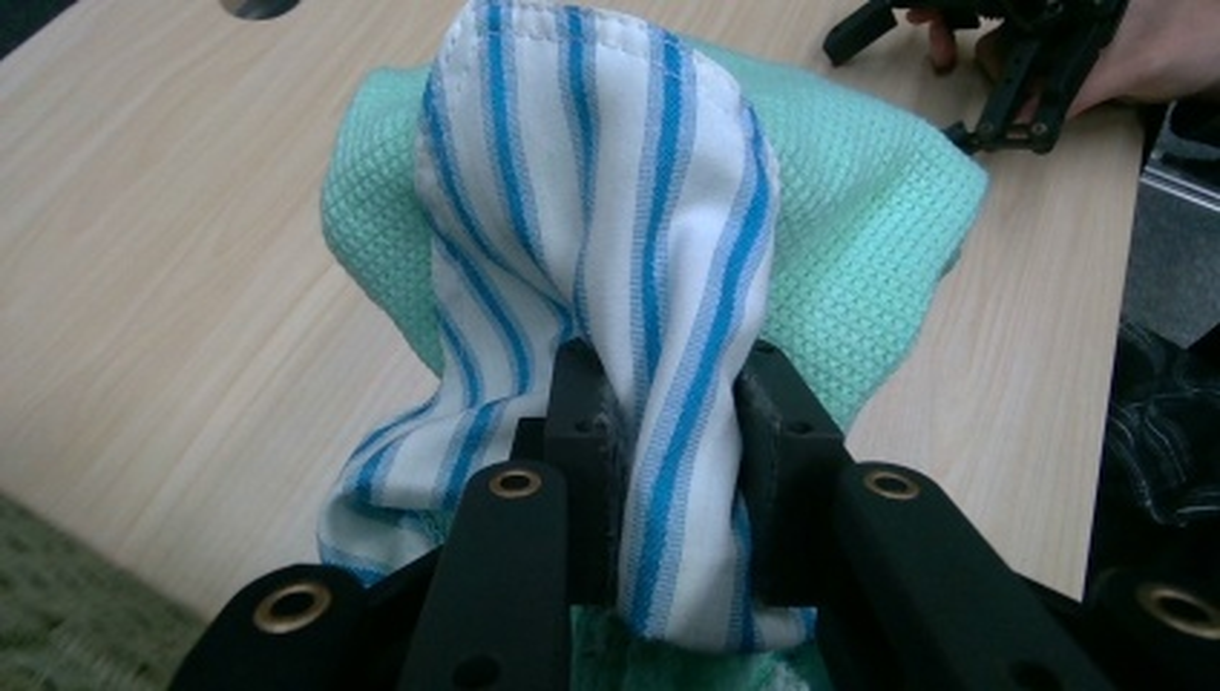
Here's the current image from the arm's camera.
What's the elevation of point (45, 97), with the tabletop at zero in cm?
0.0 cm.
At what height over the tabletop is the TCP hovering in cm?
16.4 cm.
